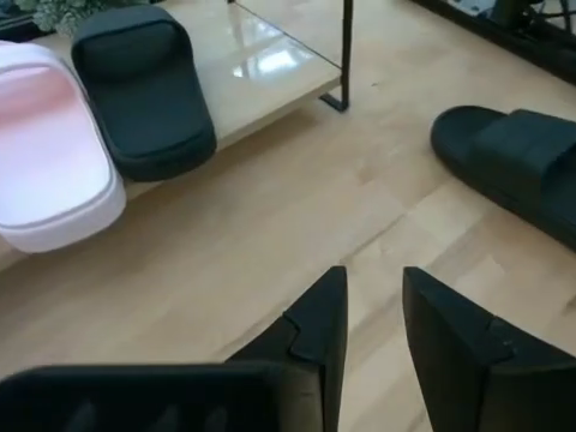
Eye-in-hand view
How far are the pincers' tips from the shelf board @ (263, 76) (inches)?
12.9 inches.
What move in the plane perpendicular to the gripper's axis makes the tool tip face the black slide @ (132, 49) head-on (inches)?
Left by 7.2 inches, then up by 3.1 inches.
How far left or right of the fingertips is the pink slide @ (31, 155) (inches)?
Left by 9.0 inches.
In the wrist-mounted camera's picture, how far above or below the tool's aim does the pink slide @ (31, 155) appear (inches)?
Up by 0.2 inches.
